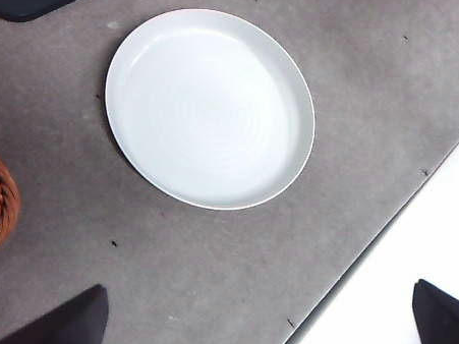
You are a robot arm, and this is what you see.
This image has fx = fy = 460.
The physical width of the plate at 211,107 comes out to 18.9 centimetres.
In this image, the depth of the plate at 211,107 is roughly 41.5 centimetres.
